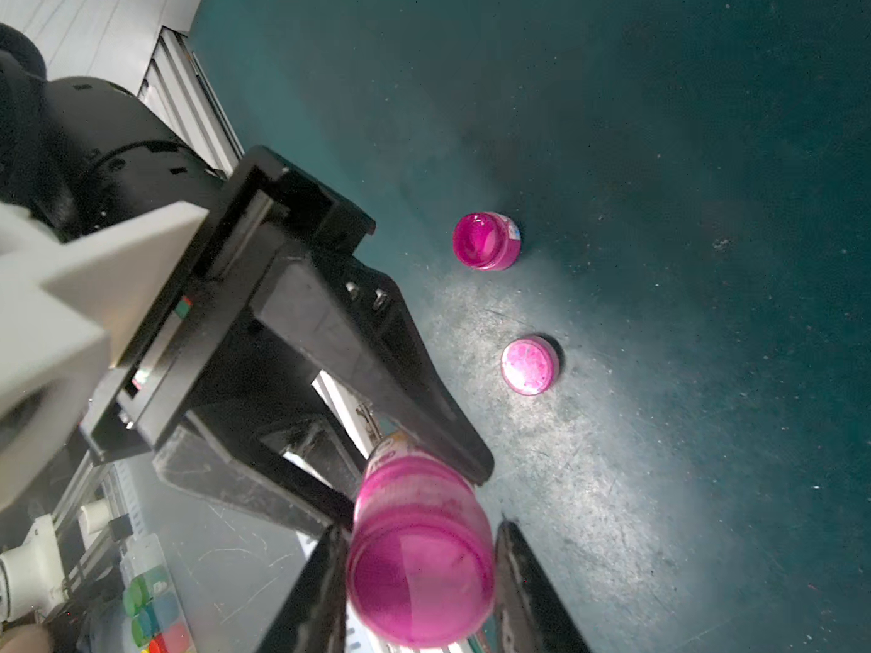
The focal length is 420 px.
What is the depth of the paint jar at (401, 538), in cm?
8.5
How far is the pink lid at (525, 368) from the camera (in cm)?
24.6
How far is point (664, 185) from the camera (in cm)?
22.1
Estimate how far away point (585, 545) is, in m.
0.249
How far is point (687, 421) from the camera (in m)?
0.218
